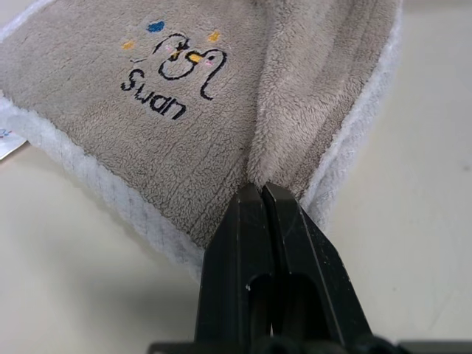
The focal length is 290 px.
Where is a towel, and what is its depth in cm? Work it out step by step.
Location: (175, 102)
Edge pixels: (26, 138), (361, 138)
Size in the image = 361 - 26 = 335 px
Physical size ~ 14.5 cm
Distance = focal length * physical size / size in the image = 290 * 14.5 / 335 = 12.6 cm
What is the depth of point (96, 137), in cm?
11.8
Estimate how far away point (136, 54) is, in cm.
13.9
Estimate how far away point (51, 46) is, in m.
0.15
